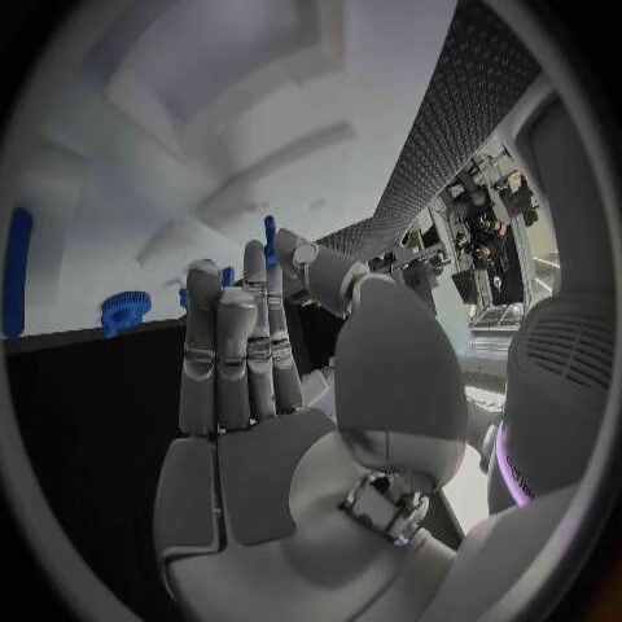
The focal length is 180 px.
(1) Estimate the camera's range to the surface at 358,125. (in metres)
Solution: 0.079 metres
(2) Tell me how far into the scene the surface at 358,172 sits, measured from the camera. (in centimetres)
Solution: 12.4 centimetres
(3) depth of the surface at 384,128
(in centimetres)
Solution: 8.4 centimetres
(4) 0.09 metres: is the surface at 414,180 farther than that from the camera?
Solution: Yep
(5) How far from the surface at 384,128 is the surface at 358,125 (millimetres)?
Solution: 22 millimetres
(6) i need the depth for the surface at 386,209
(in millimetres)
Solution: 230 millimetres
